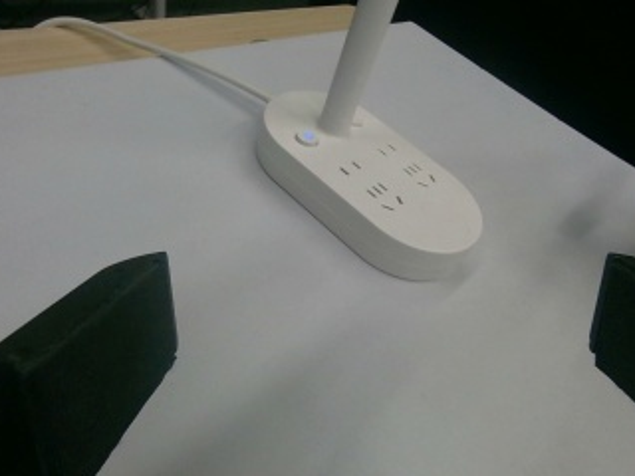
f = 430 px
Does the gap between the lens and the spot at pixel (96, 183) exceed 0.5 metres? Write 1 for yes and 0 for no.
0
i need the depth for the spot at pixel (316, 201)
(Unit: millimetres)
The spot at pixel (316, 201) sits about 282 millimetres away.
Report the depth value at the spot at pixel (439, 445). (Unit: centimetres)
The depth is 20.9 centimetres.
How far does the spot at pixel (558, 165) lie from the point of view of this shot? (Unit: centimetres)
Estimated at 44.1 centimetres.
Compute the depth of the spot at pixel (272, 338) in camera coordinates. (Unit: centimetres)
Looks like 22.5 centimetres.
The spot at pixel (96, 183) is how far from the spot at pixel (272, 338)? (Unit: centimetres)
14.1 centimetres or so.
